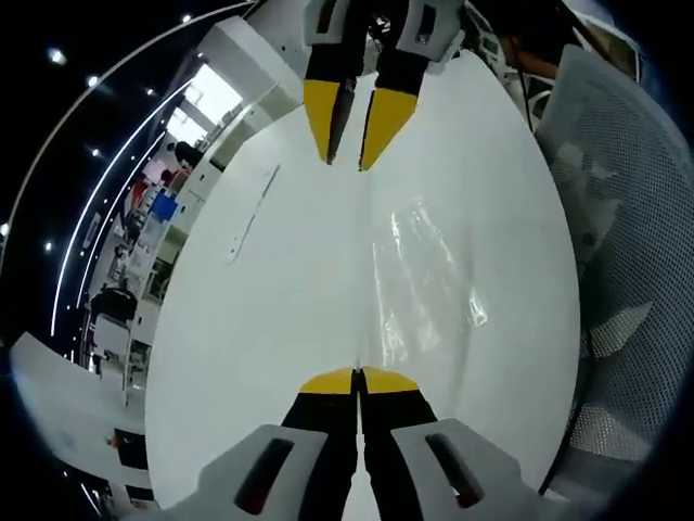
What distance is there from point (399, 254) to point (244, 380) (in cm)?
30.3

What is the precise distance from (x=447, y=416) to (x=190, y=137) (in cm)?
676.3

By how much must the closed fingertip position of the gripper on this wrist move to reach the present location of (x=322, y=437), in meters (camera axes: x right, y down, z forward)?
(-0.006, 0.002, -0.071)

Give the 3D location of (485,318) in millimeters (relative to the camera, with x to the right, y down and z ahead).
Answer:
(123, 53, 183)

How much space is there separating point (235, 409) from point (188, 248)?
30.24 inches

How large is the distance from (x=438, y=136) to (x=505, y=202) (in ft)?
0.565

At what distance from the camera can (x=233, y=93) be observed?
3530mm

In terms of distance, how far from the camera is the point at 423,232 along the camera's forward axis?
0.847 feet

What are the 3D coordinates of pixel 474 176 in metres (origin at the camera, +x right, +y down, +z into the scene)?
(0.157, -0.109, 0.251)

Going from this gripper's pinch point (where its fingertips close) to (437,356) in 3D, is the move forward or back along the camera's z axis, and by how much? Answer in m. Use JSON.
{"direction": "forward", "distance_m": 0.068}

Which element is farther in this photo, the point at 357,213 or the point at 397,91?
the point at 357,213

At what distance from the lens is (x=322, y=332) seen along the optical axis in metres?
0.270

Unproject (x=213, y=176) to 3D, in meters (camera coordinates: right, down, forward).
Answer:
(-1.548, -0.943, 2.089)

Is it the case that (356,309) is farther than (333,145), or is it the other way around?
(356,309)

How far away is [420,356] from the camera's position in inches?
7.88

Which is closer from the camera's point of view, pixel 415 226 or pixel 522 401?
pixel 522 401

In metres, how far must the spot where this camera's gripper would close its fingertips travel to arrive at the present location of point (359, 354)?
0.120

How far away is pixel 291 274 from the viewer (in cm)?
34.7

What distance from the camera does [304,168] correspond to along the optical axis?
0.486 m

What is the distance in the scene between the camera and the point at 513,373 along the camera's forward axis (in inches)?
5.74

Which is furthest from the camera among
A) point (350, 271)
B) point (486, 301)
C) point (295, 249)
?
point (295, 249)

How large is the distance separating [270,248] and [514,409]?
1.423 feet

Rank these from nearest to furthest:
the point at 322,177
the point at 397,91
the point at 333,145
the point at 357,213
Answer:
1. the point at 397,91
2. the point at 333,145
3. the point at 357,213
4. the point at 322,177

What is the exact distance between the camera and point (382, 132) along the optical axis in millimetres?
102

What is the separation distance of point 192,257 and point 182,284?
4.22 inches

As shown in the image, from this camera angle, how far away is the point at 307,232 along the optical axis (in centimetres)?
36.9

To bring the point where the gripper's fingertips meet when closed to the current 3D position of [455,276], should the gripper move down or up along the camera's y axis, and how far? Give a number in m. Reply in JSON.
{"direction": "up", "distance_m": 0.035}
